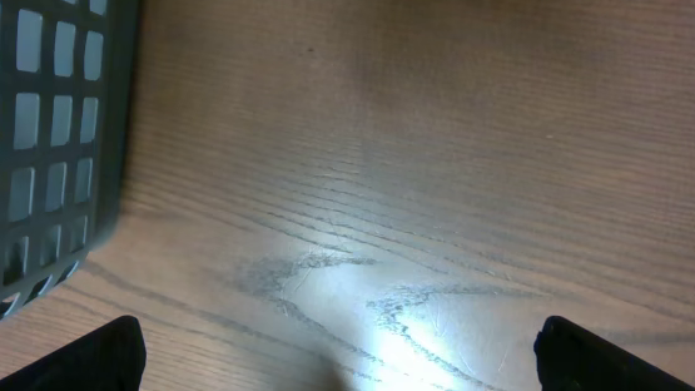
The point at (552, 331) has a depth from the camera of 4 inches.
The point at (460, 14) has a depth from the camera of 10 inches.
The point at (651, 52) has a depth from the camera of 9 inches.
